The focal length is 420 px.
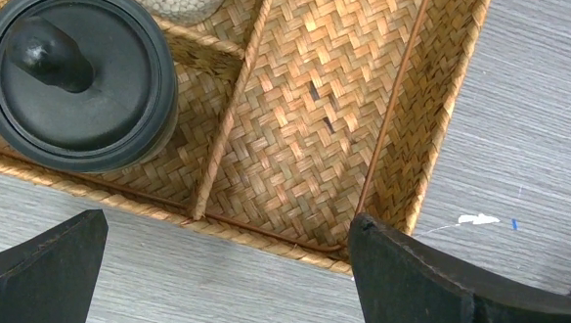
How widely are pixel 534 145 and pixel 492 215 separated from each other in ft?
0.18

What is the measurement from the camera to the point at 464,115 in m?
0.29

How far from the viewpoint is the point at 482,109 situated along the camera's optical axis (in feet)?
0.96

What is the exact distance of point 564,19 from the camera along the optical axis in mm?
306

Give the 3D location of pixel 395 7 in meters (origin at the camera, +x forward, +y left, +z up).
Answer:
(0.273, -0.067, 0.095)

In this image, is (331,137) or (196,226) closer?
(196,226)

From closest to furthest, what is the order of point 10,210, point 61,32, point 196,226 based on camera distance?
point 61,32, point 196,226, point 10,210

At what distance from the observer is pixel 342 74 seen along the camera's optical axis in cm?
26.7

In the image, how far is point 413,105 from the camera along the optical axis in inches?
10.04

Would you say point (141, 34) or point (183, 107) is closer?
point (141, 34)

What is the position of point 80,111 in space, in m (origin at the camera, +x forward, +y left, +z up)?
(0.125, 0.064, 0.016)

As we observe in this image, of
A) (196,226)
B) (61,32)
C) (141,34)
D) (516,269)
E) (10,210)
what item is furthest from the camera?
(516,269)

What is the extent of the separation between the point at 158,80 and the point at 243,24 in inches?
5.11

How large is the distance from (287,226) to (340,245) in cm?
3.4

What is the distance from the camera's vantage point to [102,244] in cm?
14.3

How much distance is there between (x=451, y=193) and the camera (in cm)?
28.9

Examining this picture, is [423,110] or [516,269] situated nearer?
[423,110]

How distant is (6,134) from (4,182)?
0.12m

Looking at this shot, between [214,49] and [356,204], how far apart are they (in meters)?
0.13

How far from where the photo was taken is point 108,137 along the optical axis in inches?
5.05

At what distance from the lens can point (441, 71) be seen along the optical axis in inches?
9.25

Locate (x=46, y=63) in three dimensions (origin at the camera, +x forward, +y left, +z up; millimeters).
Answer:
(92, 55, 23)

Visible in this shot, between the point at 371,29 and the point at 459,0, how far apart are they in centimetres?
4.9
